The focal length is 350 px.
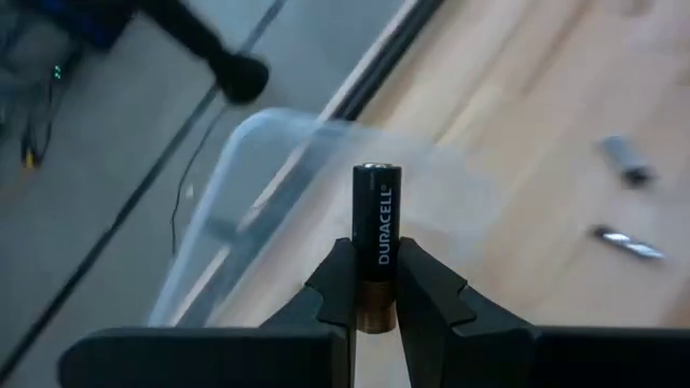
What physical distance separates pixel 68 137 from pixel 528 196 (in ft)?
8.930

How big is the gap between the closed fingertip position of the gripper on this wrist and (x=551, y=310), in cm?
24.7

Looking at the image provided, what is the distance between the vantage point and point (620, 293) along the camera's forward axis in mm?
271

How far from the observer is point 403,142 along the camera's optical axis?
0.371m

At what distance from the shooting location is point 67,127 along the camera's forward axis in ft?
7.271

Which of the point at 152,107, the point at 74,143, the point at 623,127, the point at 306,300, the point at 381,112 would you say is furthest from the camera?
the point at 74,143

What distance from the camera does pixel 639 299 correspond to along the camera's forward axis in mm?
265

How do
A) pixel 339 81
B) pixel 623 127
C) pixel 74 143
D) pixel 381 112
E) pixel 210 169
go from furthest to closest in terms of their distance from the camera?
pixel 74 143, pixel 210 169, pixel 339 81, pixel 381 112, pixel 623 127

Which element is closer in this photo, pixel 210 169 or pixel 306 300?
pixel 306 300

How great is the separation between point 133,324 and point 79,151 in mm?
1200

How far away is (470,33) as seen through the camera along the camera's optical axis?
1.231 feet

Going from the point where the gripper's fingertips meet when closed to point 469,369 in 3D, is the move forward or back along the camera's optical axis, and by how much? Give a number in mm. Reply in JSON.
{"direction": "back", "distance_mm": 54}

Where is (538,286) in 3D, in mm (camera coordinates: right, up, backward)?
(161, -75, -293)

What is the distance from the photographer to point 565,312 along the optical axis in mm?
281

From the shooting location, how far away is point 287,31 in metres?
1.699

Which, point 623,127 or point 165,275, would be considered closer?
point 623,127

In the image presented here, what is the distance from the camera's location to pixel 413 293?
0.082 m

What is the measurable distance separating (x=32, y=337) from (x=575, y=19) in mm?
2577

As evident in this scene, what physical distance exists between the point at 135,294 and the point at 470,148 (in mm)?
1787

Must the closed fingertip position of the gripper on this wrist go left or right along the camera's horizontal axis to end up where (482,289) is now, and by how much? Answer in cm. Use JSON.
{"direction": "right", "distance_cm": 10.9}

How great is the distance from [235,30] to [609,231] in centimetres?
198.4

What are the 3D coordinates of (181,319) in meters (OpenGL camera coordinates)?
(-0.191, -0.141, -0.400)

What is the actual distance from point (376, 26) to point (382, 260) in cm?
159.7

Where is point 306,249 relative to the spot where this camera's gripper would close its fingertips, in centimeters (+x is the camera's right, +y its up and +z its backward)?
(-5.4, -3.8, -27.1)

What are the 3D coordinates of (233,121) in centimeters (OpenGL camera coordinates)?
(-54.9, 36.5, -168.0)

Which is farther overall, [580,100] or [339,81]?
[339,81]

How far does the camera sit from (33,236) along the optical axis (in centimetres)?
205.7
